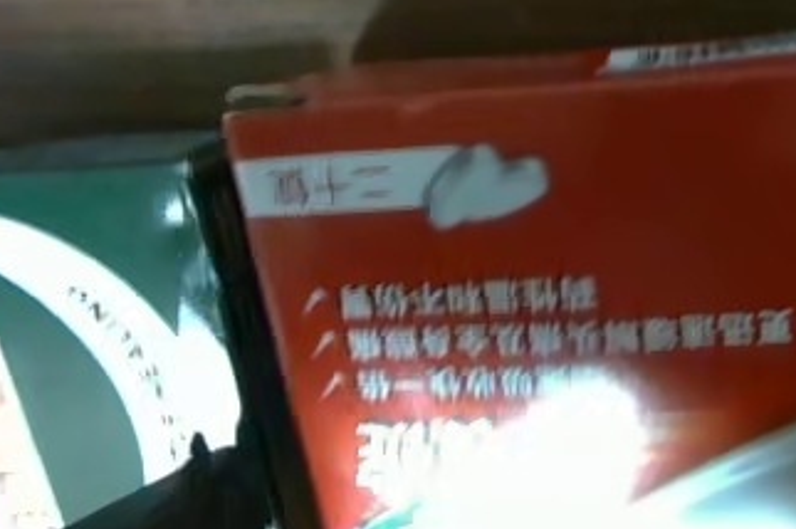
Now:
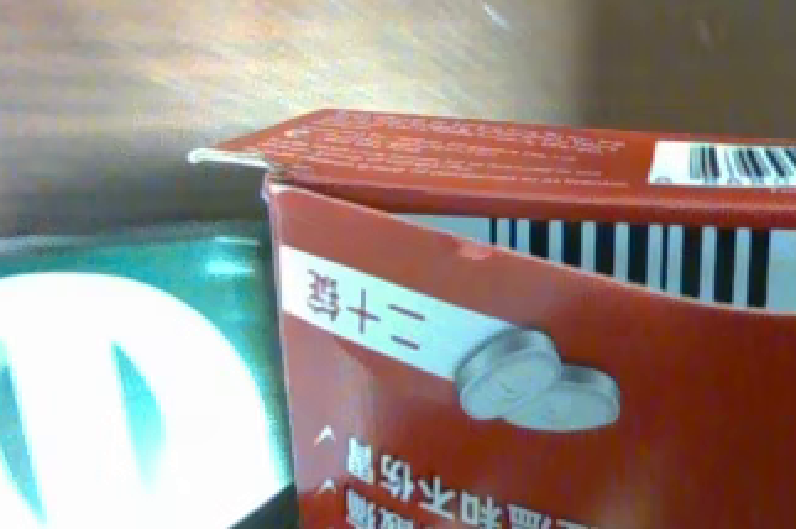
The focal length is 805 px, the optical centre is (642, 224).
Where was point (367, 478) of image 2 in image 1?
moved
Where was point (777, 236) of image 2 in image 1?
moved
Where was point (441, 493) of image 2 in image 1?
moved
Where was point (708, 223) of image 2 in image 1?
moved
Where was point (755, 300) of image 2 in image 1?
moved
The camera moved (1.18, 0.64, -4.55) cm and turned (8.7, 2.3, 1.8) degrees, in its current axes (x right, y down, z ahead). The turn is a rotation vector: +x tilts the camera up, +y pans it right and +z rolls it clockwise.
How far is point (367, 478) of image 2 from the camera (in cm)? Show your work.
In image 1: it moved, so can't triangulate
Depth by eye ≈ 6.7 cm
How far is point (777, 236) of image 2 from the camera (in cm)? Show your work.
In image 1: it moved, so can't triangulate
Depth by eye ≈ 6.0 cm
